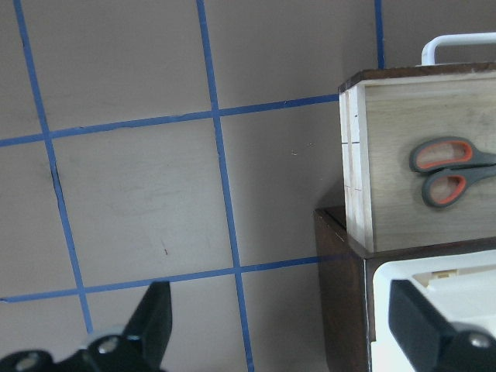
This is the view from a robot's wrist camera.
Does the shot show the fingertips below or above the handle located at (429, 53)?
Below.

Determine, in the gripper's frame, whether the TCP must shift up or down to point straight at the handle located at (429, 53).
Up.

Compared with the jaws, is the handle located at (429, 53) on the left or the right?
Right.

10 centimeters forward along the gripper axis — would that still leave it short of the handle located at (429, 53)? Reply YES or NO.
YES.

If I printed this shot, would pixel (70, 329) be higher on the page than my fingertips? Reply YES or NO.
NO.

